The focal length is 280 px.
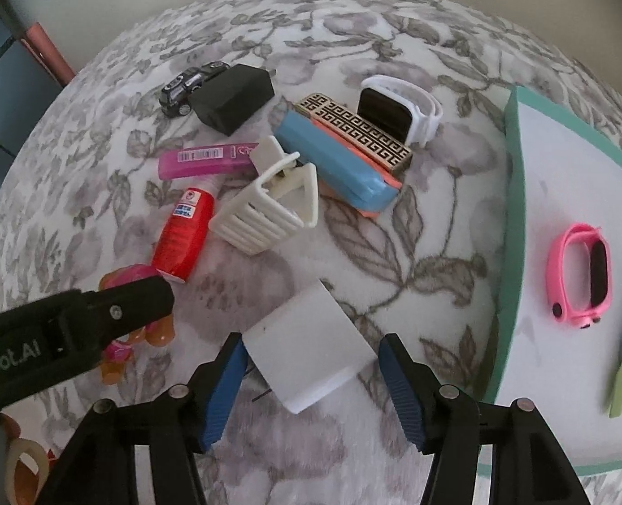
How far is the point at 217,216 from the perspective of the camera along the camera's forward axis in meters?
0.12

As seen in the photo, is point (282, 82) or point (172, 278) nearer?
point (172, 278)

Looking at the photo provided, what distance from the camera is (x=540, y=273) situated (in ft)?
0.37

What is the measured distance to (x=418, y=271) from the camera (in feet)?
0.43

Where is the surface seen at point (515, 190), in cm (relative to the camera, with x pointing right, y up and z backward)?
(11.0, 3.5, -11.6)

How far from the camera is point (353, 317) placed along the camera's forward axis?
128mm

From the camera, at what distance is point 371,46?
0.20 m

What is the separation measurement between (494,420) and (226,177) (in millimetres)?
180

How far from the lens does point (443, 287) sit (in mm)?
125

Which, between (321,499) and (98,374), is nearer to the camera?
(321,499)

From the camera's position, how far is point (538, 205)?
0.414 ft

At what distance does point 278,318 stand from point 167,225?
88 millimetres

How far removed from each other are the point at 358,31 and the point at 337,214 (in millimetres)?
214

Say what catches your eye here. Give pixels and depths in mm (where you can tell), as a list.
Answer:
- teal-rimmed white tray (513, 200): 118 mm
- white square charger block (311, 344): 102 mm
- pink wristband (580, 277)

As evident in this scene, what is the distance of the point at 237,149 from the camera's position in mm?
146

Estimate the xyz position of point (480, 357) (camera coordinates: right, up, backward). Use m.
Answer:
(0.084, -0.051, -0.110)

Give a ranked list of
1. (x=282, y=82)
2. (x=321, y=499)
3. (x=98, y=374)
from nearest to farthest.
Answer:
1. (x=321, y=499)
2. (x=98, y=374)
3. (x=282, y=82)

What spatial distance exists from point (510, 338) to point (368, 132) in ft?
0.42
